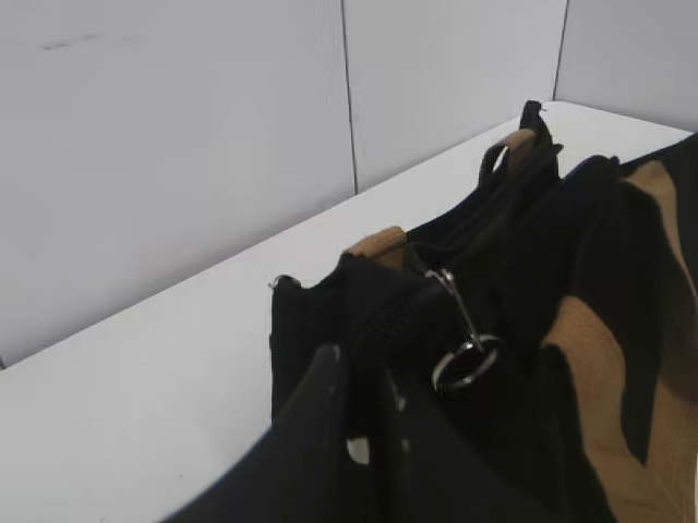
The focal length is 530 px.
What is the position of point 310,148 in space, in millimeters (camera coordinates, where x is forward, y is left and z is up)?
(561, 41, 99)

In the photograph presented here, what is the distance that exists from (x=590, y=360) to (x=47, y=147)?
0.399 metres

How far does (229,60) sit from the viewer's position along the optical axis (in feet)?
1.533

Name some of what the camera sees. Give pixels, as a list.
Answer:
- ring (468, 365)

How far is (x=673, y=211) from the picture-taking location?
25.4 cm

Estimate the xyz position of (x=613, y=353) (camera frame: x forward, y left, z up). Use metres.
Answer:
(0.183, -0.090, -0.037)

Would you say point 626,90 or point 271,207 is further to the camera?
point 626,90

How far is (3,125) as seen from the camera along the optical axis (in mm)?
384

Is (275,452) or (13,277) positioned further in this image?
(13,277)

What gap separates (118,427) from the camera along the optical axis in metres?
0.379

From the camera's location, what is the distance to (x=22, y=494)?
342 mm

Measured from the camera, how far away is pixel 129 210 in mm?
467

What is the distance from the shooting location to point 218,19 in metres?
0.447

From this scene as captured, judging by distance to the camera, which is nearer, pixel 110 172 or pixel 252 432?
pixel 252 432

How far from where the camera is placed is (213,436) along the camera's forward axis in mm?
365

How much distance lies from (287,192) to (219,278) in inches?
4.64

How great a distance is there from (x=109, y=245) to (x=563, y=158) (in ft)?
1.666

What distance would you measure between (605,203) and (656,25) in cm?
56.0
